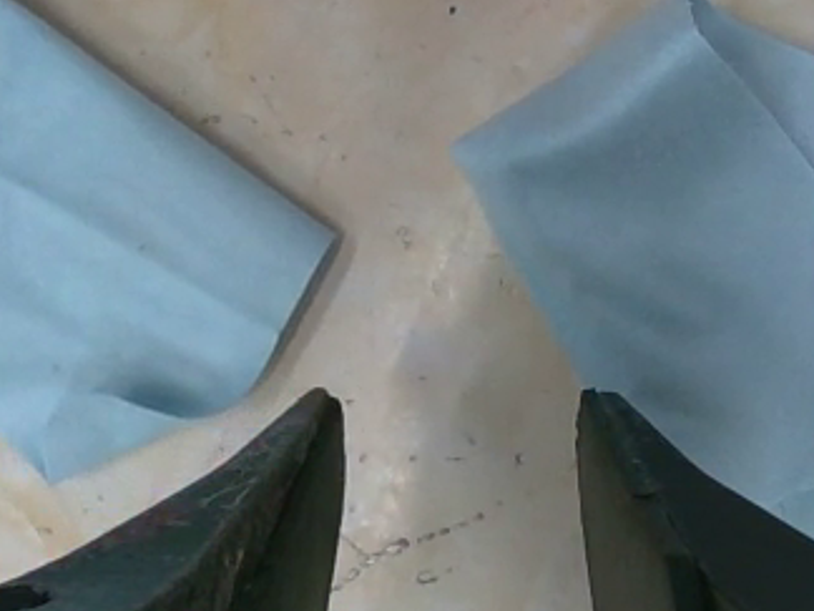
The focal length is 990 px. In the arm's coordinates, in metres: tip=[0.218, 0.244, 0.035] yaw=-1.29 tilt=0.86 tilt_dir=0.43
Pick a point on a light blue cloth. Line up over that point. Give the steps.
Light blue cloth: at (46, 247)
Spot straight below the gripper: (490, 386)
Gap right in the picture ≈ -0.085 m
Gap up in the picture ≈ 0.024 m
Picture right, in the arm's axes = (cos(yaw), sin(yaw)) = (cos(-1.29), sin(-1.29)) = (0.277, -0.961)
Picture up, in the arm's axes = (-sin(yaw), cos(yaw)) = (0.961, 0.277)
Move = gap right × picture right + gap up × picture up = -0.085 × (0.277, -0.961) + 0.024 × (0.961, 0.277) = (0.000, 0.088) m
New position = tip + move = (0.218, 0.244) + (0.000, 0.088) = (0.218, 0.332) m
Length of the move = √(0.000² + 0.088²) = 0.088 m
Already lined up (within 0.02 m)? 0.088 ≥ 0.02, so no
